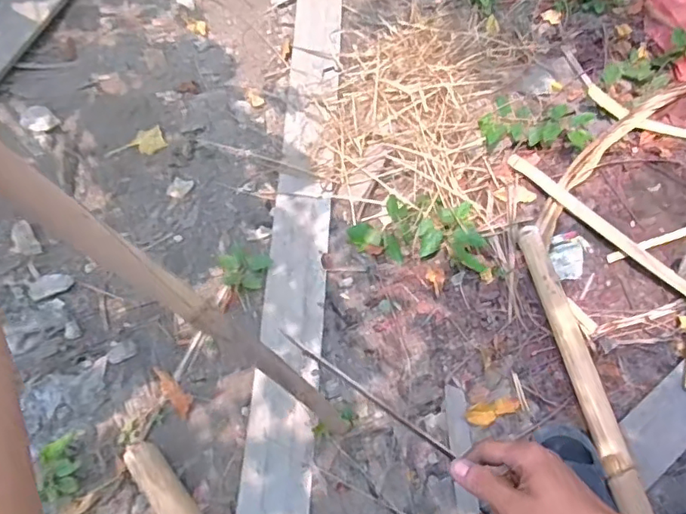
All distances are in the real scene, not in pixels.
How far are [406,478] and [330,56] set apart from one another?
3.121 feet

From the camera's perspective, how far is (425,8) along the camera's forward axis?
140.1 centimetres

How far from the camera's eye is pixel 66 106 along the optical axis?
1307 mm

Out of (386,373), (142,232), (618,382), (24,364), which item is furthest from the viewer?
(142,232)

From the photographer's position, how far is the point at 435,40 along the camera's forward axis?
1310mm

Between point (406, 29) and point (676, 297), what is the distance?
34.39 inches

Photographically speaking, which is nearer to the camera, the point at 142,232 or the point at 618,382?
the point at 618,382

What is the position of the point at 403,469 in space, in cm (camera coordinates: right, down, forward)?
(10.0, 33.7, 87.4)

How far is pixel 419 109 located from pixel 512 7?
1.393 ft

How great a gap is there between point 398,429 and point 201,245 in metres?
0.533

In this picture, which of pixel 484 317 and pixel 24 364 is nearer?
pixel 484 317

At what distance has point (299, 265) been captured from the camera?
3.608ft

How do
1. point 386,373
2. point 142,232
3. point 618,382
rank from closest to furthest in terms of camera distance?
1. point 618,382
2. point 386,373
3. point 142,232

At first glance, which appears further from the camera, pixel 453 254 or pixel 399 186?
pixel 399 186

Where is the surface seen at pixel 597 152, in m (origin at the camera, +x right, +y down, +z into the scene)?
(0.530, -0.219, 1.091)

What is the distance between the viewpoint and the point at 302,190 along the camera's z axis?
118.9 cm

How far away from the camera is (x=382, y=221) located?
3.726ft

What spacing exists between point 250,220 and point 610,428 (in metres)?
0.776

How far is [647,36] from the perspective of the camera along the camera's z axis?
122.0cm

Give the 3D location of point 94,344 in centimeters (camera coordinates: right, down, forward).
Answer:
(-41.2, 15.5, 108.1)

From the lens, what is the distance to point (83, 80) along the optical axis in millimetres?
1338

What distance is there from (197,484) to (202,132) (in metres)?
0.717

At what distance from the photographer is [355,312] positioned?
104.4cm
